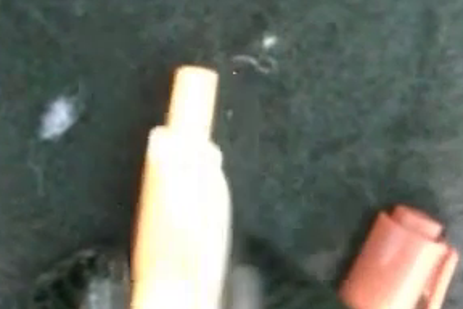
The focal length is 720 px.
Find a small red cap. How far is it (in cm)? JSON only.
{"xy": [399, 280], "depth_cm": 11.9}
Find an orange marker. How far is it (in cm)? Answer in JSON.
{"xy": [174, 226], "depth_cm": 11.5}
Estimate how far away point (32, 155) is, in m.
0.10
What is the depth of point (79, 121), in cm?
10.6
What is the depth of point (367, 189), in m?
0.12
